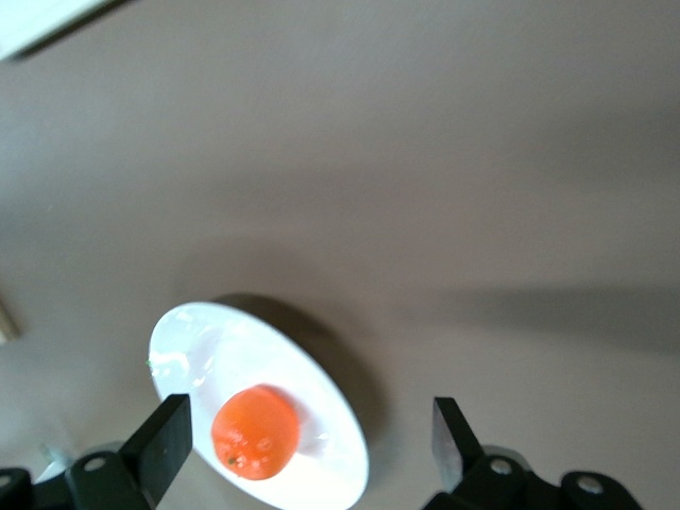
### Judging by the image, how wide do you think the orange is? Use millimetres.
74

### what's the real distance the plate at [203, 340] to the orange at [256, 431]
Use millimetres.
90

